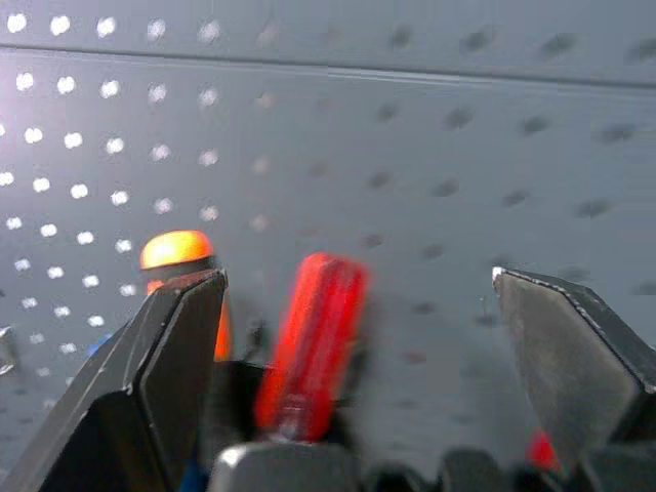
Question: So how far away from us is the spot at (312, 112) in this picture?
(1) 6.0 inches
(2) 10.8 inches
(3) 3.3 inches
(4) 19.5 inches
Answer: 1

Question: So is the spot at (205, 16) further from the camera than 4 inches, would you say?
(1) No
(2) Yes
Answer: 2

Question: If you measured straight from the spot at (189, 417) to the spot at (334, 60) with a ruler, what would you get?
(1) 9.1 inches
(2) 5.0 inches
Answer: 2

Question: Depth estimate for the spot at (543, 128), please.
(1) 5.5 inches
(2) 3.2 inches
Answer: 1

Question: Estimate how far from the lens the spot at (335, 191) is.
(1) 4.1 inches
(2) 6.3 inches
(3) 9.5 inches
(4) 14.3 inches
Answer: 2

Question: Tell me which of the spot at (189, 417) and the spot at (334, 60) sits nearer to the lens.
(1) the spot at (334, 60)
(2) the spot at (189, 417)
Answer: 2

